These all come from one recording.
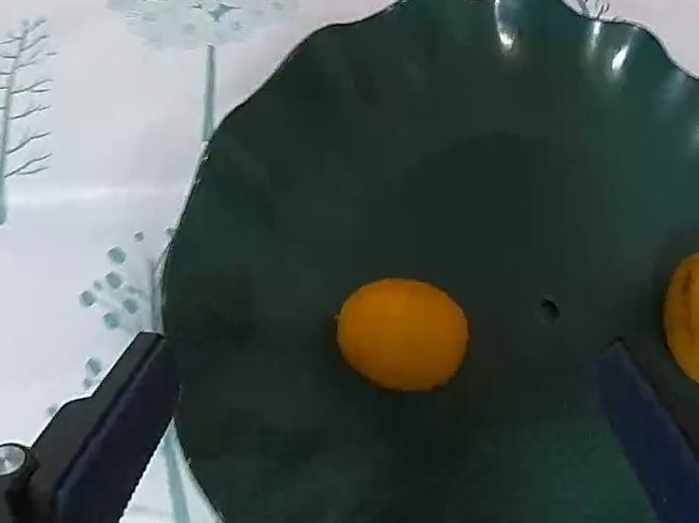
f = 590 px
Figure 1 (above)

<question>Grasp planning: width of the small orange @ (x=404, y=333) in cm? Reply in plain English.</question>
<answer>Somewhere near 3.7 centimetres.</answer>
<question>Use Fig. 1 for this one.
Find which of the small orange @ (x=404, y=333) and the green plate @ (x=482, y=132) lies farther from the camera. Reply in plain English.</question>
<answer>Farther: the green plate</answer>
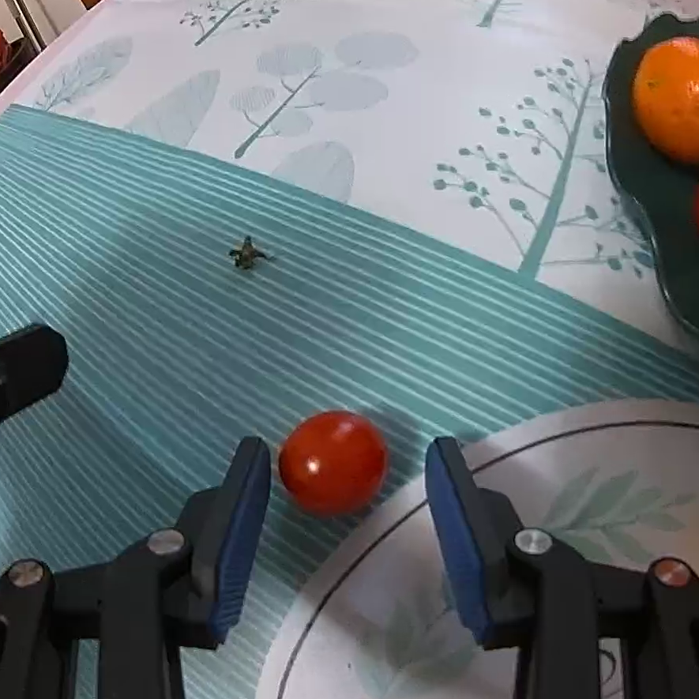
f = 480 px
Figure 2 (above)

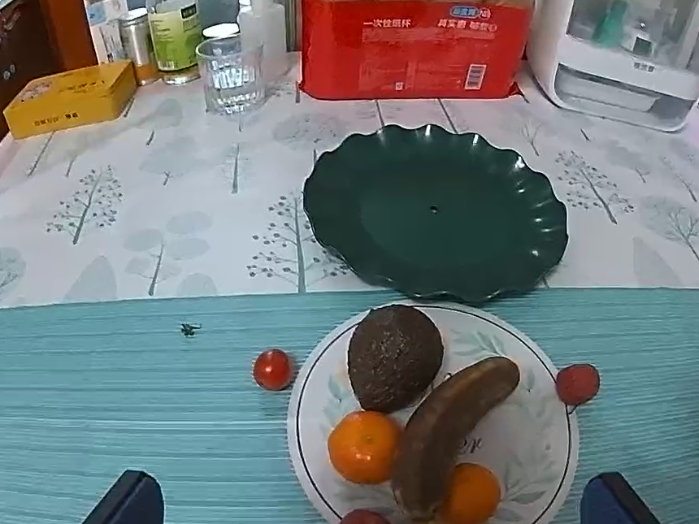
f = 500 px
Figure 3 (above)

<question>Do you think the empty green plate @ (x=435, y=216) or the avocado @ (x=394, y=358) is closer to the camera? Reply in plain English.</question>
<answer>It's the avocado.</answer>
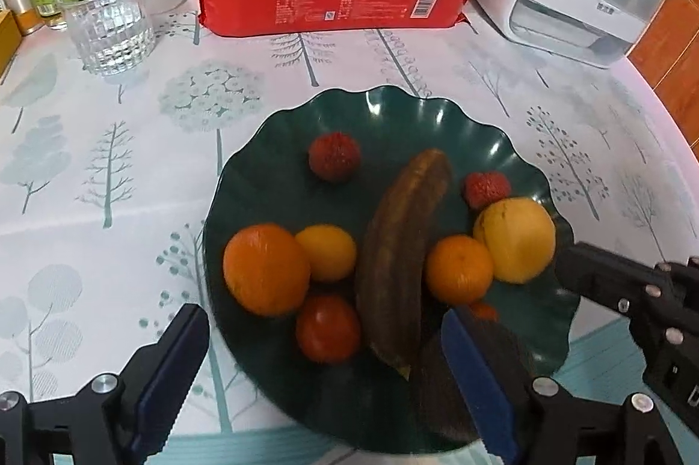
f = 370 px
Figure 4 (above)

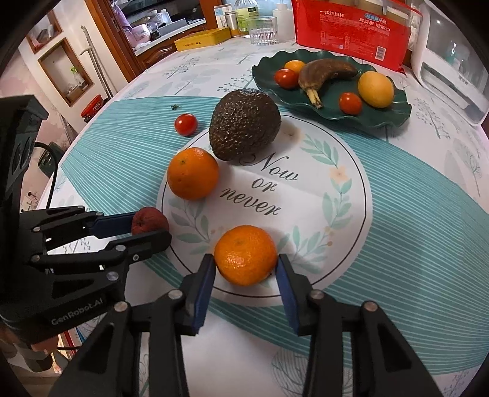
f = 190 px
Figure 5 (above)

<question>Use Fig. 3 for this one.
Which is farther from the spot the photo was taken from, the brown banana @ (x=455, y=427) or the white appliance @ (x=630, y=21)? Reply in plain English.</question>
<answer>That would be the white appliance.</answer>
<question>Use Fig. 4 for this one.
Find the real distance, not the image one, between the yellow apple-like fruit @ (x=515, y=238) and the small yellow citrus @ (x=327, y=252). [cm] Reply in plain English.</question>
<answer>About 10.8 centimetres apart.</answer>
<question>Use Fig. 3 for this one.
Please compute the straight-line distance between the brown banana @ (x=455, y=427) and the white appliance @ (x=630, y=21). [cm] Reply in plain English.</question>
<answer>~59.3 centimetres</answer>
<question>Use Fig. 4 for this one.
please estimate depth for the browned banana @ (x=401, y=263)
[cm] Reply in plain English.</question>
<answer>That's 18.2 centimetres.</answer>
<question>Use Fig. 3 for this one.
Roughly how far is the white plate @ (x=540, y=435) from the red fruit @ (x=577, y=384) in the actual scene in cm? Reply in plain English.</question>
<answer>About 4.4 centimetres apart.</answer>
